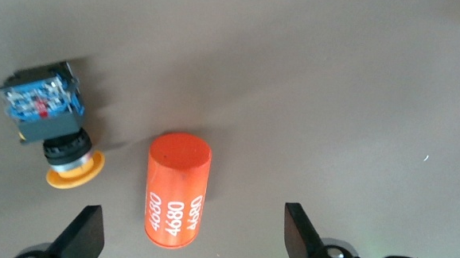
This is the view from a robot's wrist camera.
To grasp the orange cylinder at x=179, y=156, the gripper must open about 4.3 cm.
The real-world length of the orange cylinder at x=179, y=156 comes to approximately 9.0 cm.
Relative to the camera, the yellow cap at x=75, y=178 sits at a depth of 20.5 cm.
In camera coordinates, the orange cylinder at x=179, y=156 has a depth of 21.8 cm.
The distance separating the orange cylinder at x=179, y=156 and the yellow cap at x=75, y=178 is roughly 7.1 cm.
